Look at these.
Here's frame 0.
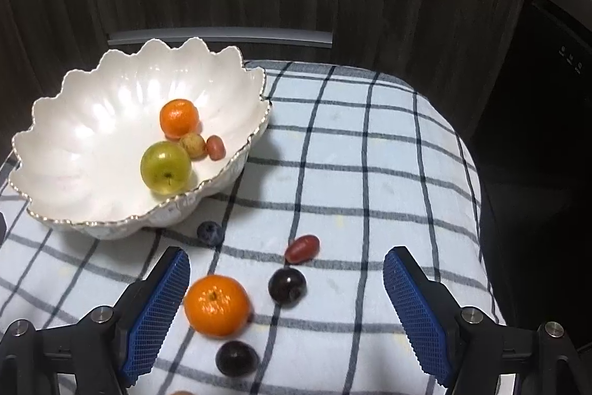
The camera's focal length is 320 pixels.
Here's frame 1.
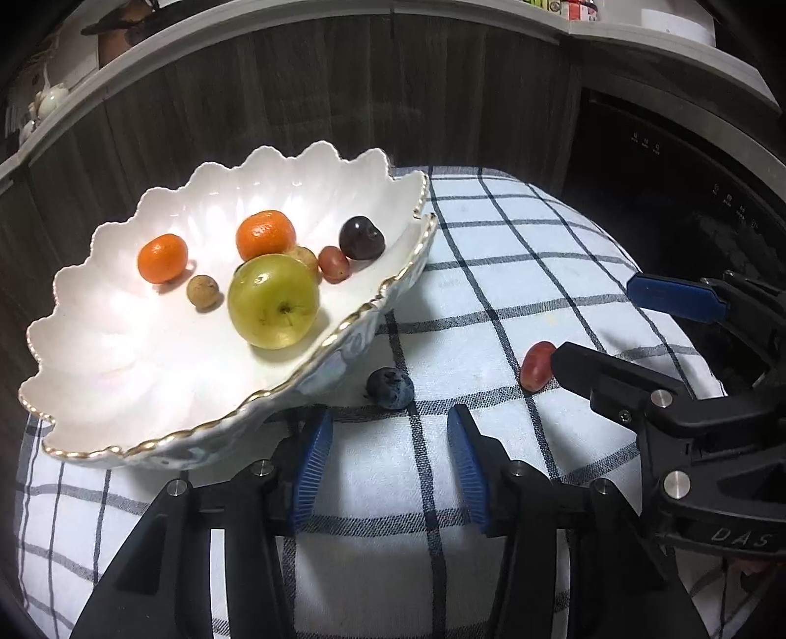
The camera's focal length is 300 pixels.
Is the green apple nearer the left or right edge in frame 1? left
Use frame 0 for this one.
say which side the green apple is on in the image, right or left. left
